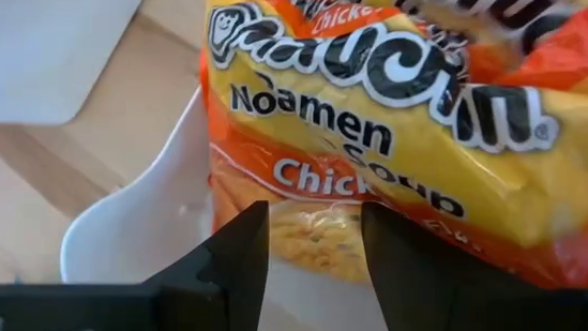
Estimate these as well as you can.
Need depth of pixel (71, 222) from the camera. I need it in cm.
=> 20.5 cm
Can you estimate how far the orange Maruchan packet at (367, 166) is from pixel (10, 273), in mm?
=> 246 mm
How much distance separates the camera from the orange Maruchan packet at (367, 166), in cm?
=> 8.1 cm
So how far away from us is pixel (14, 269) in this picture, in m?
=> 0.211 m
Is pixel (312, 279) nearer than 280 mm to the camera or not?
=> yes
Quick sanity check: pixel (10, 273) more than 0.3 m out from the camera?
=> no
